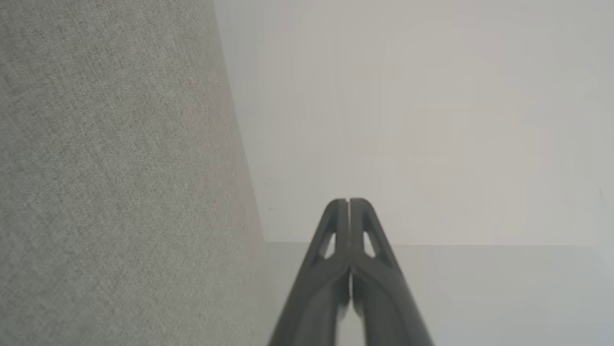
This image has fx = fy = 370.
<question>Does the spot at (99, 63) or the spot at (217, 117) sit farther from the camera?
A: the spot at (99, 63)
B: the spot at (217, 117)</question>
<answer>B</answer>
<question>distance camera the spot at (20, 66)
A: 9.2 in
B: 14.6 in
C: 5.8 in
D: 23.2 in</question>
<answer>C</answer>
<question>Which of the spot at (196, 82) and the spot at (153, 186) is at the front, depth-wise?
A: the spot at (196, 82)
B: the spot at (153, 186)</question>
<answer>B</answer>
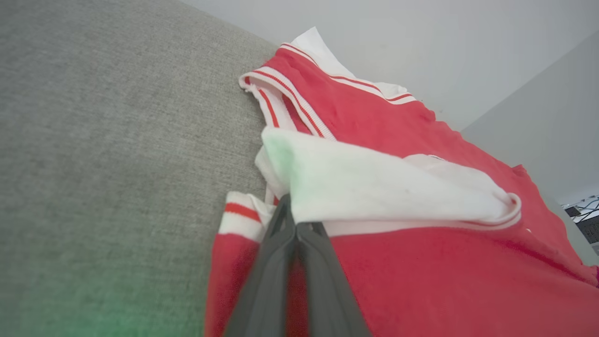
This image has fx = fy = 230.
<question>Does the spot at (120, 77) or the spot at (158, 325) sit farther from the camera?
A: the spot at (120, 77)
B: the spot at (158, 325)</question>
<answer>A</answer>
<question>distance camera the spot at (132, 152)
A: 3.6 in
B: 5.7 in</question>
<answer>A</answer>
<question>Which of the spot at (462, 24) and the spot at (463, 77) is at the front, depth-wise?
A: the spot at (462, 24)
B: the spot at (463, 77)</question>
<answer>A</answer>
